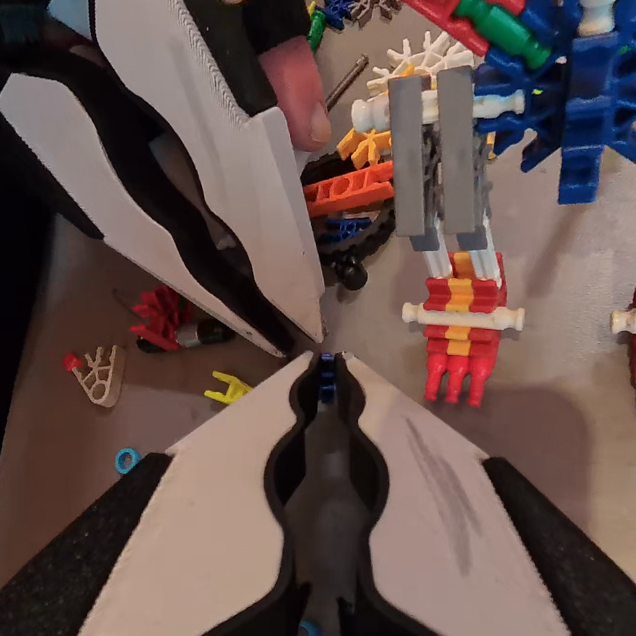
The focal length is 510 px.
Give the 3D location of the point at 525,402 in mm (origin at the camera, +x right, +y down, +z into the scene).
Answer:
(60, 25, 141)

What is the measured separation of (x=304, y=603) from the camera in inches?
5.39

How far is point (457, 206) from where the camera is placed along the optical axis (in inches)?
4.23

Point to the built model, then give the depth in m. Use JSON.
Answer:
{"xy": [594, 81], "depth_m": 0.087}

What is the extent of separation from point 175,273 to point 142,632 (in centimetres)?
11.1

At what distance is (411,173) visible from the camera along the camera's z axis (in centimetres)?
10.9

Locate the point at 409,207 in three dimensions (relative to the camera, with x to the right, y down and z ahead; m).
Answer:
(0.020, -0.021, 0.112)

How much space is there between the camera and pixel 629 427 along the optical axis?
5.05 inches

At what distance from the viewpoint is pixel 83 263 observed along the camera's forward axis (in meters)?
0.239

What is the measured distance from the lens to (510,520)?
77 millimetres

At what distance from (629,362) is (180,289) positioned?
0.128 m

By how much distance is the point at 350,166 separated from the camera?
19.7 centimetres

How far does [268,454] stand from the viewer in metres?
0.093
